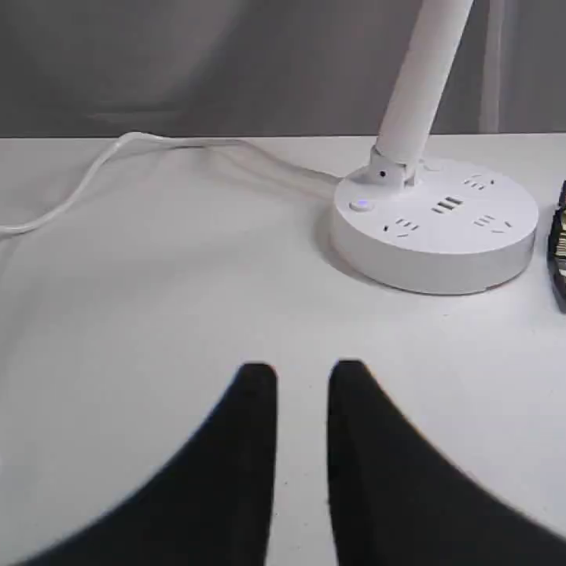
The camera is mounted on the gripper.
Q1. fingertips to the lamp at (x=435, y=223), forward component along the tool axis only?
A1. ~0.340 meters

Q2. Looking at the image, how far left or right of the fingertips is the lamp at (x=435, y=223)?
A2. Right 0.096 meters

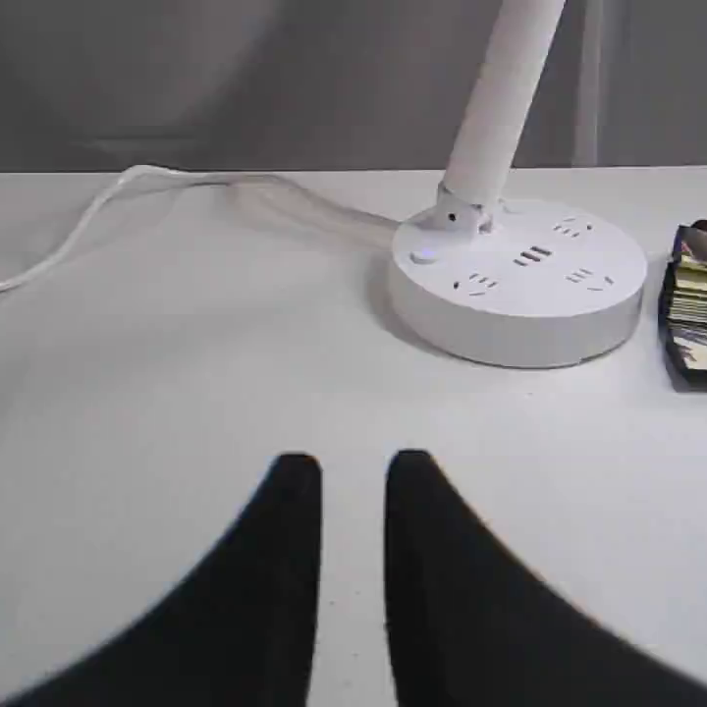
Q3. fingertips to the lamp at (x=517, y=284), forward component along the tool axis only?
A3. ~0.334 meters

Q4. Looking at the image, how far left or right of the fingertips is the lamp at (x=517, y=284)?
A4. Right 0.094 meters

